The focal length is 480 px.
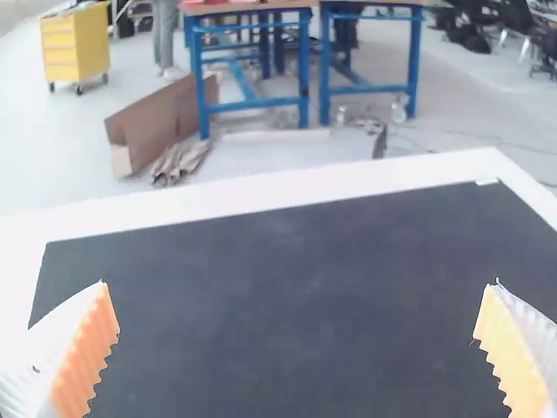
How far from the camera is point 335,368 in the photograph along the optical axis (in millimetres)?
597

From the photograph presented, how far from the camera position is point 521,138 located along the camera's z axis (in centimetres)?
332.6

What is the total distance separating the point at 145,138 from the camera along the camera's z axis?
278.5cm

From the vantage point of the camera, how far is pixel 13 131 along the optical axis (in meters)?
3.51

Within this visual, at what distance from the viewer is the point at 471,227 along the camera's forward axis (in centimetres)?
86.7

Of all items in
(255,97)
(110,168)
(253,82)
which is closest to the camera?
(110,168)

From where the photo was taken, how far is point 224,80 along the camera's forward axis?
148.17 inches

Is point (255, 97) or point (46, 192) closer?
point (46, 192)

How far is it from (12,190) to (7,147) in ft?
2.92

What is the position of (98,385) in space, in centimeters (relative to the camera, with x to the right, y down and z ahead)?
(-26.9, 22.4, 55.3)

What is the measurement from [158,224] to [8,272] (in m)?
0.33

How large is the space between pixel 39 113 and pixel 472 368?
4.41 meters

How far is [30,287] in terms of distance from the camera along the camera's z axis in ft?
2.35

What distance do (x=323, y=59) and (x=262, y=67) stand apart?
4.802 feet

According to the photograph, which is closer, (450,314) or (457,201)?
(450,314)

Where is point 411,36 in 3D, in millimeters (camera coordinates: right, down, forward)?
(773, -1263, 3057)

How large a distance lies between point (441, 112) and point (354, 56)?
166.3 cm

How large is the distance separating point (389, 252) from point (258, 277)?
0.23m

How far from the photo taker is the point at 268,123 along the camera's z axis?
10.640ft

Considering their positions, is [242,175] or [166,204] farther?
[242,175]

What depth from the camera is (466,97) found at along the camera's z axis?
406.4cm

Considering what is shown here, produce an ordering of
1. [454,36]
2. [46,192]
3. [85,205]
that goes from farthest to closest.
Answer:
[454,36] > [46,192] > [85,205]

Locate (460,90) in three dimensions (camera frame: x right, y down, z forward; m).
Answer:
(1.540, -1.222, 4.240)
